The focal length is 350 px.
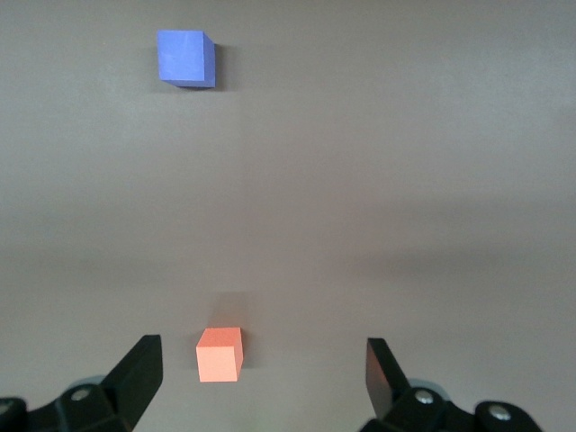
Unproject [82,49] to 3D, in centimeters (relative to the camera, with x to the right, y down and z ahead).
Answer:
(-30.4, -24.5, 50.4)

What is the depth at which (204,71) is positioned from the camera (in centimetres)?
45.3

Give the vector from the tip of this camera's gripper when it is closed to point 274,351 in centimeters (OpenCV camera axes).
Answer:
(-1.8, 17.4, 44.3)

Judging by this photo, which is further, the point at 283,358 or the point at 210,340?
the point at 283,358

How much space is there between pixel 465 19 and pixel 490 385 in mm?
601

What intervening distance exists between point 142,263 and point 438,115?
0.521 metres

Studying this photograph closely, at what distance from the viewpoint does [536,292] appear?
0.572 meters

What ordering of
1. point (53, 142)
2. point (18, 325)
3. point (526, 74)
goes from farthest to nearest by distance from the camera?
point (18, 325)
point (53, 142)
point (526, 74)

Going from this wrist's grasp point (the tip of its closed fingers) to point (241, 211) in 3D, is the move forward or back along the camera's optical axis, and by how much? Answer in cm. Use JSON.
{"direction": "forward", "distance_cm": 38.9}

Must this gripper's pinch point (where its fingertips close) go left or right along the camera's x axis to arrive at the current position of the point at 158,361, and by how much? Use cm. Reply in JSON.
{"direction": "left", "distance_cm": 4.7}

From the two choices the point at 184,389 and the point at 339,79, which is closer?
the point at 339,79

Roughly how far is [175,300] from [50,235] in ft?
0.753

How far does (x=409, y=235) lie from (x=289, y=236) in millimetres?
191

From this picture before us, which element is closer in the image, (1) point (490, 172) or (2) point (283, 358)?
(1) point (490, 172)

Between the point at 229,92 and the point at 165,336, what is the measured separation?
42.3 cm

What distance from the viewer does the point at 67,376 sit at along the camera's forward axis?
0.626 metres

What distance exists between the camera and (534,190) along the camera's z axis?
0.535m

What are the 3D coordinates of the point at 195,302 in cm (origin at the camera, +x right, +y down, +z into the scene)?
(-16.0, 14.5, 58.9)

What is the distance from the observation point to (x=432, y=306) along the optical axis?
0.581m

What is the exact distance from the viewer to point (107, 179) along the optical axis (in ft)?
1.789

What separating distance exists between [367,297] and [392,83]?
0.338 meters

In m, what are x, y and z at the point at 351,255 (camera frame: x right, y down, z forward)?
(0.099, 0.061, 0.565)

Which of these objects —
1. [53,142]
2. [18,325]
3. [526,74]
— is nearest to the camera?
[526,74]

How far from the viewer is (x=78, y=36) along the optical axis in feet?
1.642

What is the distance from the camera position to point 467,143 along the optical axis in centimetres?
52.2

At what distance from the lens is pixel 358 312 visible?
0.587m

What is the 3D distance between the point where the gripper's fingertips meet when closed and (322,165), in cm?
40.0
